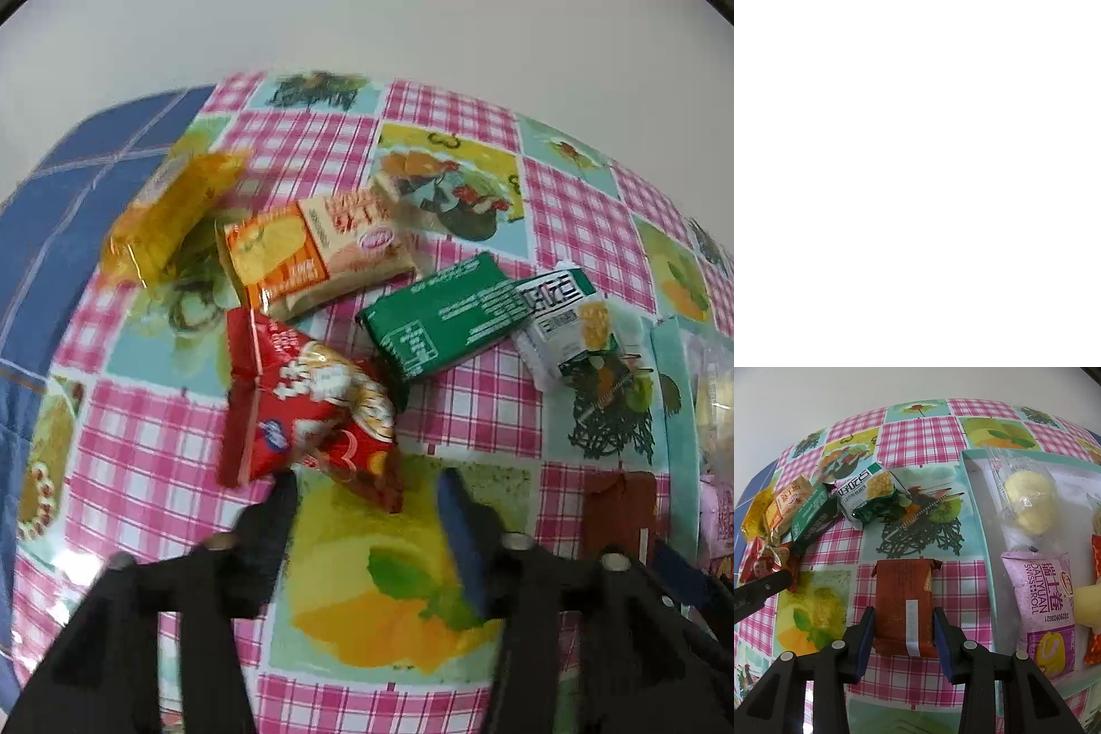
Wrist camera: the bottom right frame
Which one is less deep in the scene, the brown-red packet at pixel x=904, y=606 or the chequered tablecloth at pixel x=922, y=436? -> The closer one is the brown-red packet.
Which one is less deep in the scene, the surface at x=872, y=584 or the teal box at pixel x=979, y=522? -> The closer one is the teal box at pixel x=979, y=522.
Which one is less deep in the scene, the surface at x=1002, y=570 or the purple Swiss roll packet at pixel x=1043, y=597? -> The closer one is the purple Swiss roll packet at pixel x=1043, y=597.
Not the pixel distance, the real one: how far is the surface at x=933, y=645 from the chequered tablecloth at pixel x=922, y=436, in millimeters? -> Best guess: 253 millimeters.
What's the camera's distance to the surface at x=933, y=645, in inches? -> 3.9 inches.
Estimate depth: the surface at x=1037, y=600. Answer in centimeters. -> I'd estimate 8.9 centimeters.
